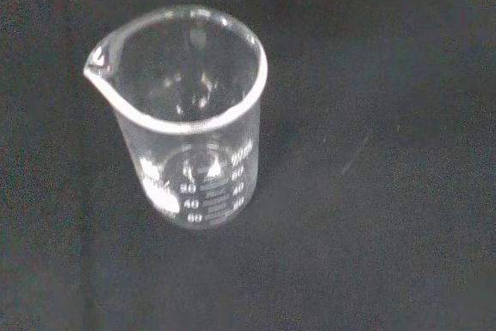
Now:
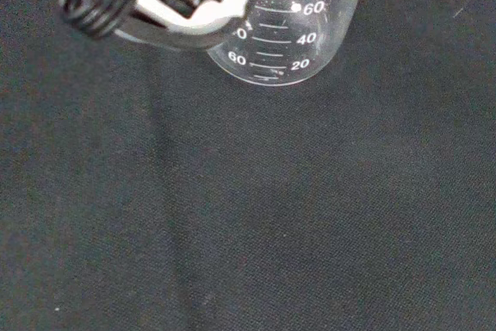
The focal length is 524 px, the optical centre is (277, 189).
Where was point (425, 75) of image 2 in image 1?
[317, 223]
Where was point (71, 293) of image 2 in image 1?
out of view
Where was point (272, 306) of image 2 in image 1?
out of view
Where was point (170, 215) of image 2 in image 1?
out of view
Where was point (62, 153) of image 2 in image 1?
[12, 326]
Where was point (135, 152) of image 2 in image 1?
[69, 318]
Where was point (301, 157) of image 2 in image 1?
[206, 309]
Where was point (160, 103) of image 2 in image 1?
[92, 273]
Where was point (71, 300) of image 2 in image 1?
out of view
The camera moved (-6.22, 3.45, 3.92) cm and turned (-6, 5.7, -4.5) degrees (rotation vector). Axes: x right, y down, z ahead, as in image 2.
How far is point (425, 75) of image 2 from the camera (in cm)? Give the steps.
Match in image 1: (317, 223)
Lens distortion: small
With the camera's turn undone = (317, 223) rotated by (6, -5.7, 4.5) degrees = (264, 169)
Disparity in x = 264 - 425 = -161 px
Pixels from centre = 264 - 277 = -13 px
Depth = (focal length × move right - pixels from centre × move ahead) / disparity = (524 × (-6.22) - (-13) × 3.92) / (-161) = (-3259.28 - (-50.96)) / (-161) = -3208.32 / (-161) = 19.9 cm
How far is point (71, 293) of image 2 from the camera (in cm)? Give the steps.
Match in image 1: out of view, so can't triangulate
Depth ≈ 14.8 cm
